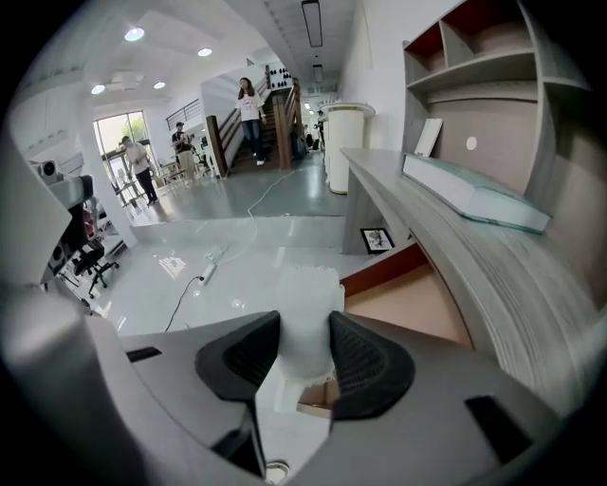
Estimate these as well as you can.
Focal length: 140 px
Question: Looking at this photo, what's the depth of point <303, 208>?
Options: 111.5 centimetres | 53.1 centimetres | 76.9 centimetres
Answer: 111.5 centimetres

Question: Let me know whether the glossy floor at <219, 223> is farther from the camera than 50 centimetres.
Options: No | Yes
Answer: Yes

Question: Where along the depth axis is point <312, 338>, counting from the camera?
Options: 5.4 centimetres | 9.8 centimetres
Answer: 9.8 centimetres

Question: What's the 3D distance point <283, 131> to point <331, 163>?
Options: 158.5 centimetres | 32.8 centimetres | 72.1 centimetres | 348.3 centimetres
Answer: 158.5 centimetres

